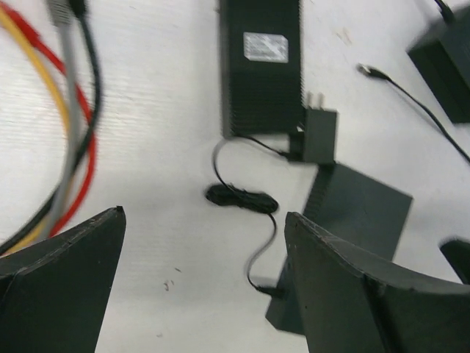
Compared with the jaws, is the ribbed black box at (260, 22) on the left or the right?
Right.

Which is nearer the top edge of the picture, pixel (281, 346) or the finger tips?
The finger tips.

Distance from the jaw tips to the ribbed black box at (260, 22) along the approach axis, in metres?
~0.177 metres.

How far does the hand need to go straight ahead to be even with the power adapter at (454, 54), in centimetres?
~20.2 centimetres.

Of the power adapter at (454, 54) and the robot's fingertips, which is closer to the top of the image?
The power adapter at (454, 54).

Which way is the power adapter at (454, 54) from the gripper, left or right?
Right.

